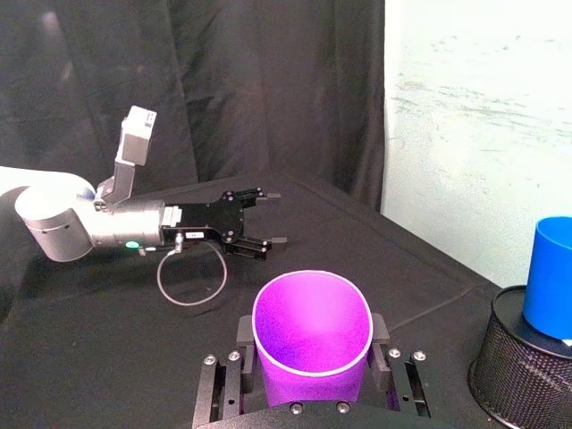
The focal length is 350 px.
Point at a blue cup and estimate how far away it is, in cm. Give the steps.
Position in the image: (547, 312)
Edge pixels: (547, 218), (547, 334)
Size in the image = 334 − 218 = 116 px
Actual size ≈ 9.1 cm
Depth = focal length × actual size ÷ size in the image = 350 × 9.1 ÷ 116 = 27.5 cm
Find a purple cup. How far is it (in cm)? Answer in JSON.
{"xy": [313, 325], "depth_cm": 17.5}
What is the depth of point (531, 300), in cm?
27.9
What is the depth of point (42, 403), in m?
0.347
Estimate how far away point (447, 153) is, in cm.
83.9
